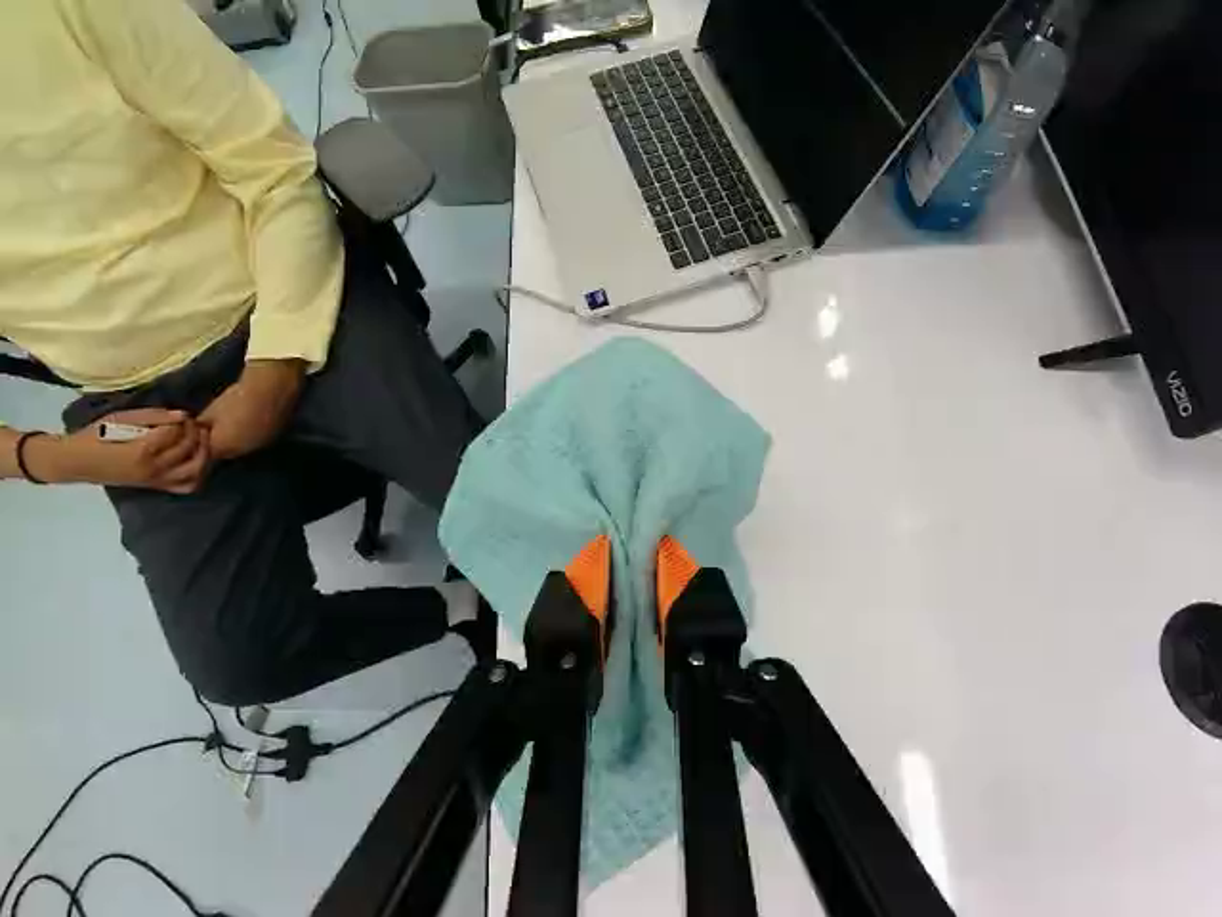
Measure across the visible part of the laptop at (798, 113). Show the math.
Physical size ≈ 33.9 cm
Edge pixels: (540, 197), (965, 60)
Size in pixels = √((965 - 540)² + (197 - 60)²) = 447 px
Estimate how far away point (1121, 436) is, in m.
0.350
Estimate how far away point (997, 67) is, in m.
0.302
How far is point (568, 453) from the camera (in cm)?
18.6
